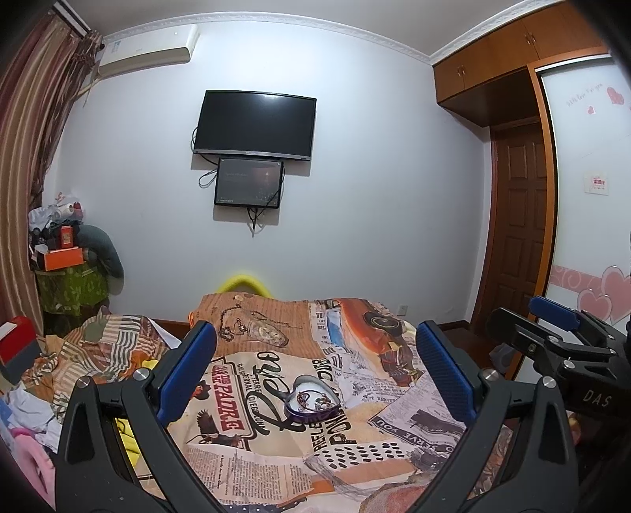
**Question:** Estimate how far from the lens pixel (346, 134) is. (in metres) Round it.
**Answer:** 1.5 metres.

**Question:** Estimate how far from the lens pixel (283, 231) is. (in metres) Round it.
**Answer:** 1.5 metres.

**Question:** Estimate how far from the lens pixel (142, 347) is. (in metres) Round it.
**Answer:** 0.7 metres.

